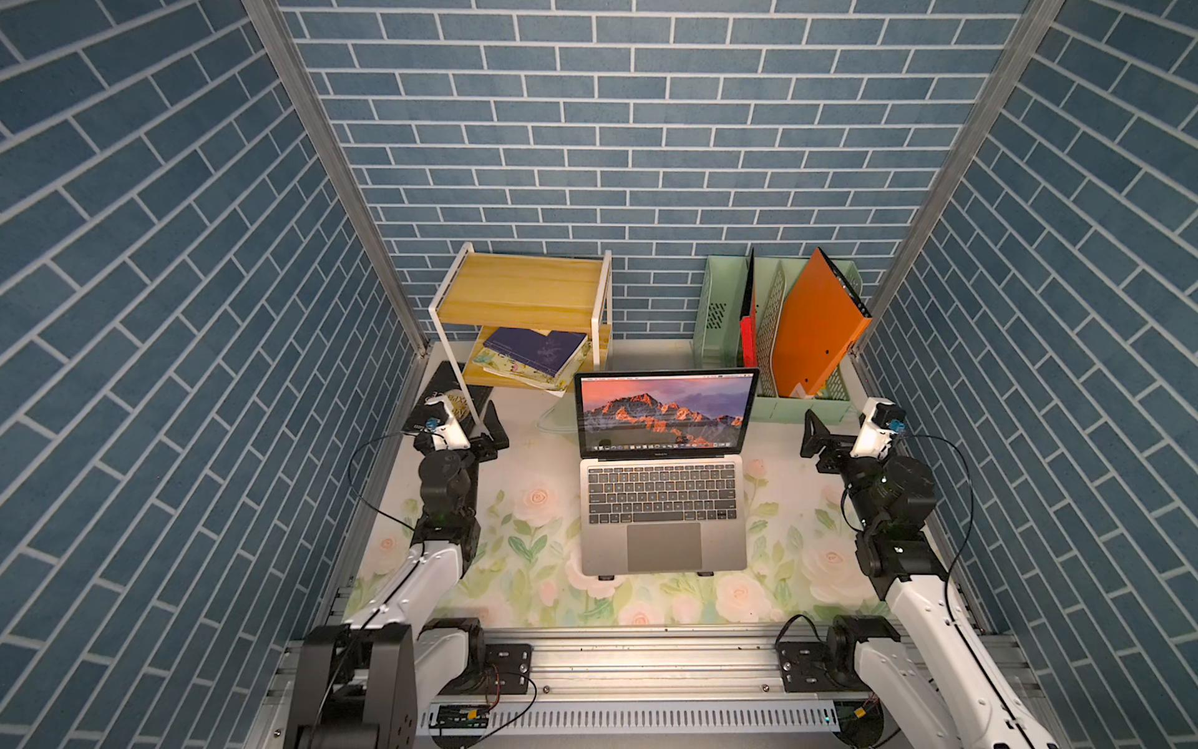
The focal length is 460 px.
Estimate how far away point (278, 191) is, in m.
0.751
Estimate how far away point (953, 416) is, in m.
0.927
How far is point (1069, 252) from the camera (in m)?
0.683
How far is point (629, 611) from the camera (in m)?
0.814
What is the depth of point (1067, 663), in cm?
69.2
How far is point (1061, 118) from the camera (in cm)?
69.7
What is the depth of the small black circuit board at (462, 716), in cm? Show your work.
Opposite edges: (436, 716), (488, 716)
True size ≈ 8.4 cm
Size in the image = 488 − 436 = 52 px
Depth = focal length × true size ÷ size in the image = 460 × 8.4 ÷ 52 = 74.3 cm
